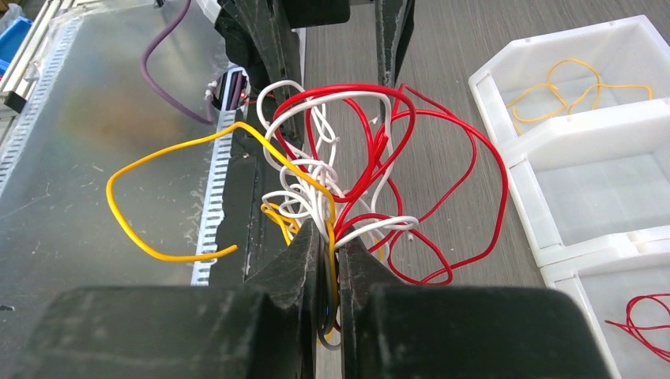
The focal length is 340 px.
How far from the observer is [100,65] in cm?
61.2

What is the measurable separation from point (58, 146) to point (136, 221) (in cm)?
22.7

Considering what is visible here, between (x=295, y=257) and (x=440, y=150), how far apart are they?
362mm

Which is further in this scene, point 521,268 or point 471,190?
point 471,190

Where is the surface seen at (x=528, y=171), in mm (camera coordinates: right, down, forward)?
(196, -19, 346)

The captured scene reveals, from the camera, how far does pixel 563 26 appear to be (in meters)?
0.48

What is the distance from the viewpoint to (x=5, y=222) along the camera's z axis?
0.49 meters

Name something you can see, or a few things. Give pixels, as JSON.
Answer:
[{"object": "wires", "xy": [322, 175]}]

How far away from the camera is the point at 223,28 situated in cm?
39.0

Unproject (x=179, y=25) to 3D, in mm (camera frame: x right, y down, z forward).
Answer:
(-291, -306, 628)

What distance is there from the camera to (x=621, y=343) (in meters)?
0.31

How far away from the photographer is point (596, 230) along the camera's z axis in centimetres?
35.3

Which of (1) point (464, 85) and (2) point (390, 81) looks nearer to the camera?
(2) point (390, 81)

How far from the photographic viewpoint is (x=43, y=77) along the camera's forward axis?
62.4 cm

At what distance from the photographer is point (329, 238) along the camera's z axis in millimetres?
120

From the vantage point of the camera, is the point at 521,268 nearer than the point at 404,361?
No

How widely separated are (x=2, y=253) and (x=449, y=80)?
65.6 centimetres

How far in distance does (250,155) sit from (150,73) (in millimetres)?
279
